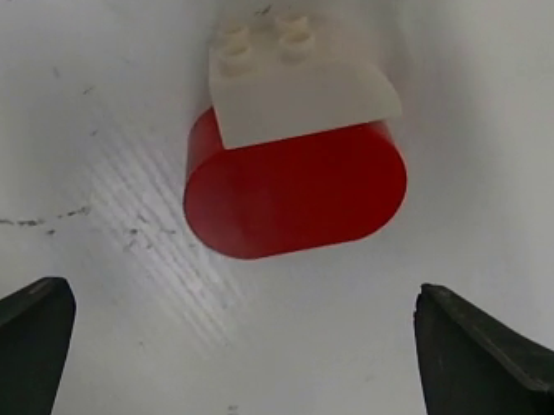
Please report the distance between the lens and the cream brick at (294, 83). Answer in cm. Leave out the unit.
16.3
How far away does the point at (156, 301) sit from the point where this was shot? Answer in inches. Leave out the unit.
9.5
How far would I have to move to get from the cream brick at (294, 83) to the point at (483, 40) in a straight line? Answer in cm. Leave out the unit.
6.7
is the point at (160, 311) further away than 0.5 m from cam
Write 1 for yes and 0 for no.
0
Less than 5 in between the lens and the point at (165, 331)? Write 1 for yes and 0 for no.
0
